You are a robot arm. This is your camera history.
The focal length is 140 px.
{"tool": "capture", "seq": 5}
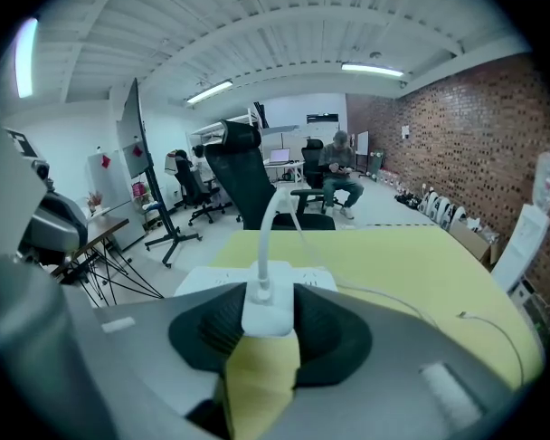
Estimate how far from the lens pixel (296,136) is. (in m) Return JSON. {"value_m": 3.90}
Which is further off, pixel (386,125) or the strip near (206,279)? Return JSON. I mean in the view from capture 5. {"value": "pixel (386,125)"}
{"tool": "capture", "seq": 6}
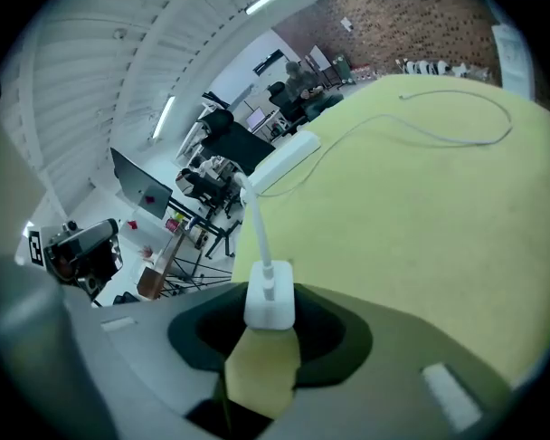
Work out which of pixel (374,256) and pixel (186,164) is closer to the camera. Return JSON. {"value": "pixel (374,256)"}
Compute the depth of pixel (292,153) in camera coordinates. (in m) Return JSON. {"value_m": 0.26}
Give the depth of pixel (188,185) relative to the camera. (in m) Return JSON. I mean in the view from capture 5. {"value_m": 1.74}
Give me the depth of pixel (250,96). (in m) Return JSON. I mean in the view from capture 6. {"value_m": 3.29}
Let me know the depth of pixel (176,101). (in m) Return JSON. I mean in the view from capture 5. {"value_m": 2.44}
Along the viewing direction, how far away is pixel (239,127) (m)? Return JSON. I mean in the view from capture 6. {"value_m": 0.93}
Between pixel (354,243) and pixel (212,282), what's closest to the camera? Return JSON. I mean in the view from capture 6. {"value": "pixel (354,243)"}
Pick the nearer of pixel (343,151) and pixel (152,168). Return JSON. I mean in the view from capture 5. {"value": "pixel (152,168)"}
